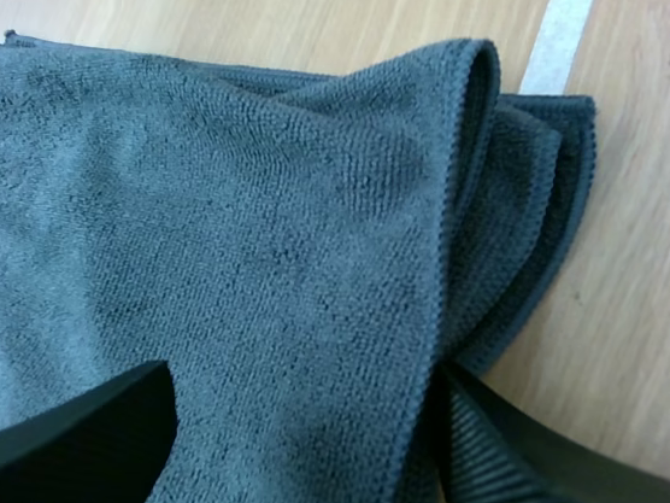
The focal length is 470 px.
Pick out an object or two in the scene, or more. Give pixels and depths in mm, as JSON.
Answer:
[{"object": "towel", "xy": [270, 203], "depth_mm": 147}]

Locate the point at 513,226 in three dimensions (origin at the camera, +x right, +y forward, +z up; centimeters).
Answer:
(4.3, 11.1, 0.6)

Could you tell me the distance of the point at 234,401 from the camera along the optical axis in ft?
0.460

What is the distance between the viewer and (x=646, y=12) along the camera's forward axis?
115 mm

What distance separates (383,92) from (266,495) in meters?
0.114

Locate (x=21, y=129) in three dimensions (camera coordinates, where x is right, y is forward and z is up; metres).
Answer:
(-0.143, 0.219, 0.055)

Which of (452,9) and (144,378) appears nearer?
(144,378)

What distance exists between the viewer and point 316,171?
0.137 m

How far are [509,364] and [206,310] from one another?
0.093 meters

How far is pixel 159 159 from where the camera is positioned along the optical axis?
6.92 inches

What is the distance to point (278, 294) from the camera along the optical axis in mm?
141

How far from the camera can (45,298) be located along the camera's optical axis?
0.622 feet

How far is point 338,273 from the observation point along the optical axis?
0.428ft

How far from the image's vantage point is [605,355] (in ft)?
0.346

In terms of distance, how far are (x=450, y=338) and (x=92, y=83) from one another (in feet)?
0.589

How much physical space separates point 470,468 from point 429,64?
8.9cm

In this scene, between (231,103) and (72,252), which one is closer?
(231,103)

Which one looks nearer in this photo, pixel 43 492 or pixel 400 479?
pixel 43 492
